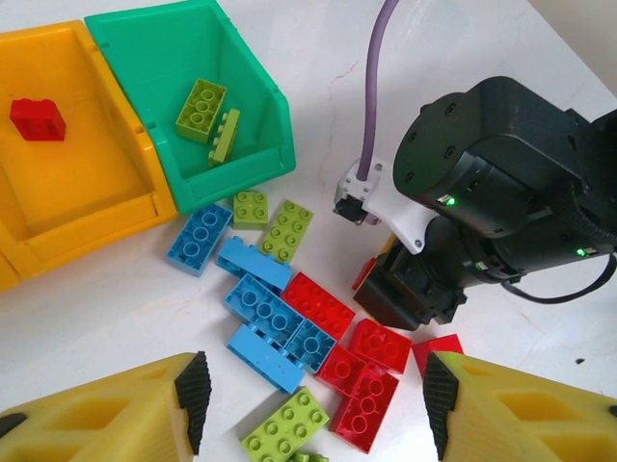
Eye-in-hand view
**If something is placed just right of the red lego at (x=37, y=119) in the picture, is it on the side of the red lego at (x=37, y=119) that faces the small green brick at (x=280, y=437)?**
yes

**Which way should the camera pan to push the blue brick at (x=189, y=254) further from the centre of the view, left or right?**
right

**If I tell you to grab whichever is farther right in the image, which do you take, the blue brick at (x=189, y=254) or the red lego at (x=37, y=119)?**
the blue brick

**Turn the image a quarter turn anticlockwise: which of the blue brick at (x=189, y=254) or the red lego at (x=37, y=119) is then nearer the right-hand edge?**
the blue brick

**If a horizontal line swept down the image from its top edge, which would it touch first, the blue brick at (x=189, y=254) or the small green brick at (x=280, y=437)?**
the blue brick

